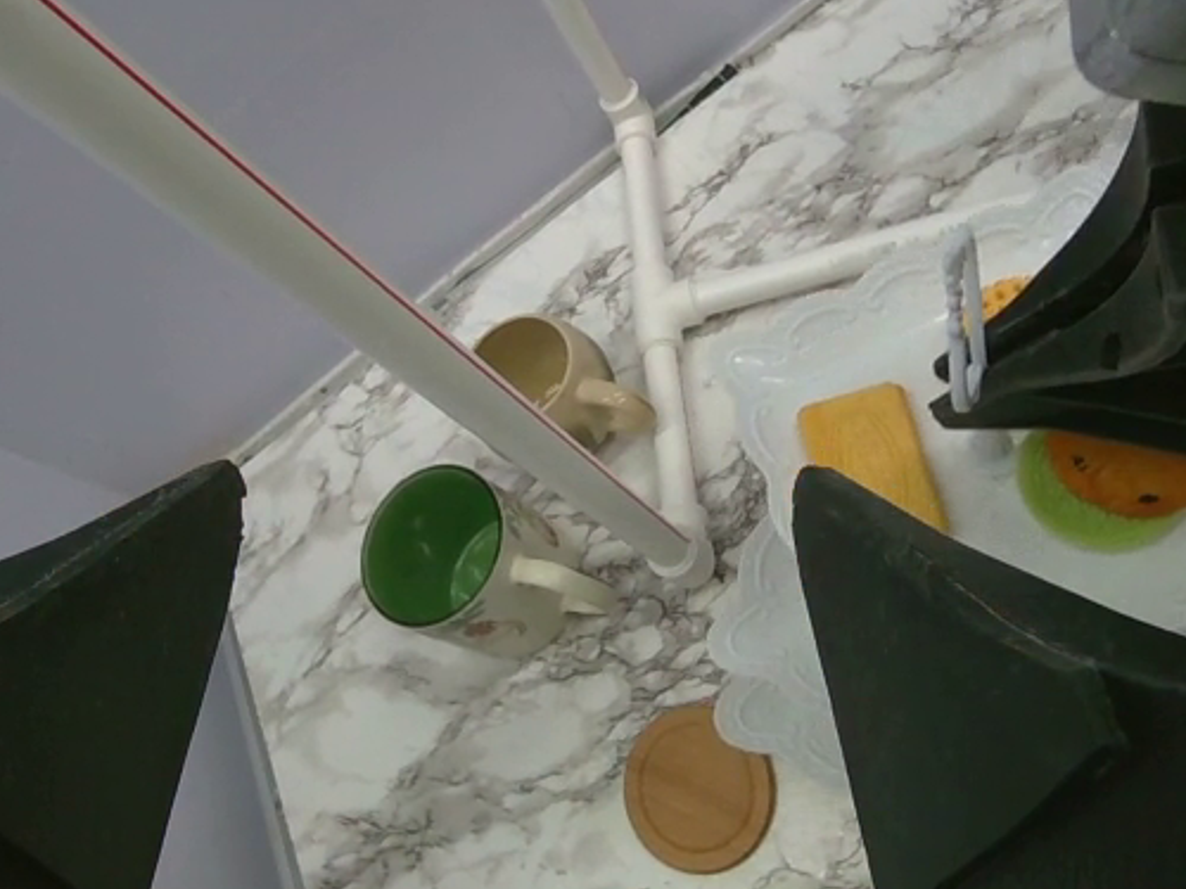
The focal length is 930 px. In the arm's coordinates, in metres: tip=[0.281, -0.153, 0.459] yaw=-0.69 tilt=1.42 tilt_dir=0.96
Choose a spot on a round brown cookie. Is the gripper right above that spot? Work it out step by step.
Round brown cookie: pixel (1127, 480)
Spot straight below the gripper: (904, 779)
Offset right in the picture ≈ 0.108 m
Offset up in the picture ≈ 0.047 m
Picture right, in the arm's axes = (cos(yaw), sin(yaw)) = (cos(-0.69), sin(-0.69)) = (0.771, -0.637)
Picture up, in the arm's axes = (-sin(yaw), cos(yaw)) = (0.637, 0.771)
Move = offset right × picture right + offset up × picture up = 0.108 × (0.771, -0.637) + 0.047 × (0.637, 0.771) = (0.113, -0.033) m
Goal = tip + move = (0.281, -0.153) + (0.113, -0.033) = (0.394, -0.186) m
Length of the move = √(0.113² + (-0.033)²) = 0.118 m
Lined up (within 0.02 m)? 0.118 ≥ 0.02, so no
